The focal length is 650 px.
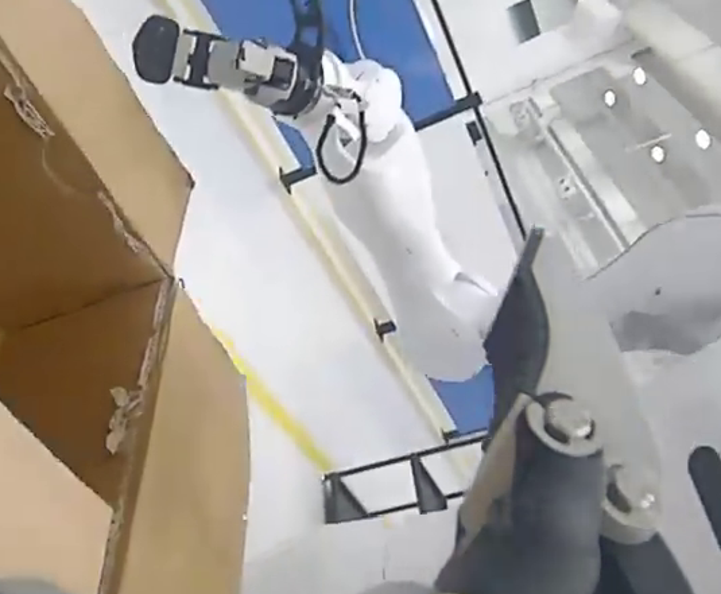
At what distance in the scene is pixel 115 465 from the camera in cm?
34.2

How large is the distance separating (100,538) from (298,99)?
404 millimetres

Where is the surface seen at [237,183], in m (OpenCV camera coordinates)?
(-0.580, -0.540, 3.054)

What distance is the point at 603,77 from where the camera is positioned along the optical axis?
6.22m

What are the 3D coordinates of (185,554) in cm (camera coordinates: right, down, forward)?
(-9.4, 14.0, 35.5)

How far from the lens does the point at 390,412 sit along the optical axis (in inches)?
157.64

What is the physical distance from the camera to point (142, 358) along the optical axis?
39.7 centimetres

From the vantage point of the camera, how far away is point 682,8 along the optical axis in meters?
6.09

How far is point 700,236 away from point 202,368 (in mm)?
432

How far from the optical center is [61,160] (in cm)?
37.8

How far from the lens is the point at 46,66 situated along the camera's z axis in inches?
14.20

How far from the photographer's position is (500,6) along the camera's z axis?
6.44 meters

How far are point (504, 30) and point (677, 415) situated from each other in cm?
665.3

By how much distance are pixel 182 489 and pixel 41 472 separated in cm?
11.4

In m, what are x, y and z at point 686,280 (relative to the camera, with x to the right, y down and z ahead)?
(0.267, -0.016, 0.597)

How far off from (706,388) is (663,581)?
440mm

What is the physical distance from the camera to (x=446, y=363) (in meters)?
0.81
